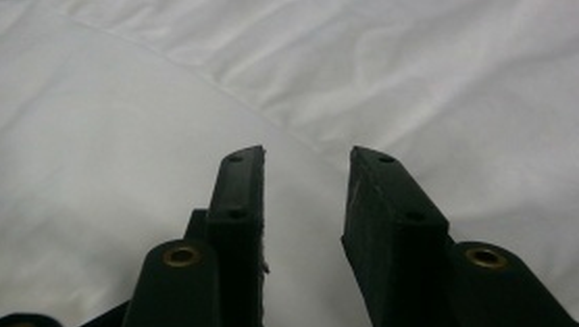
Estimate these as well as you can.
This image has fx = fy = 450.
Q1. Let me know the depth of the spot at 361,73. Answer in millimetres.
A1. 236 millimetres.

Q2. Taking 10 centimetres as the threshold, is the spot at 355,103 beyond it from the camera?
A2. Yes.

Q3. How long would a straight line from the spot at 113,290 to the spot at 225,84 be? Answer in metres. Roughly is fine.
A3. 0.12 metres.

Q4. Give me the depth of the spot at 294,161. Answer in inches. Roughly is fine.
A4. 8 inches.

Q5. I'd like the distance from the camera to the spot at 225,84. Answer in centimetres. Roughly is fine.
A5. 24 centimetres.

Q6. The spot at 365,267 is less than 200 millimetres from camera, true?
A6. Yes.

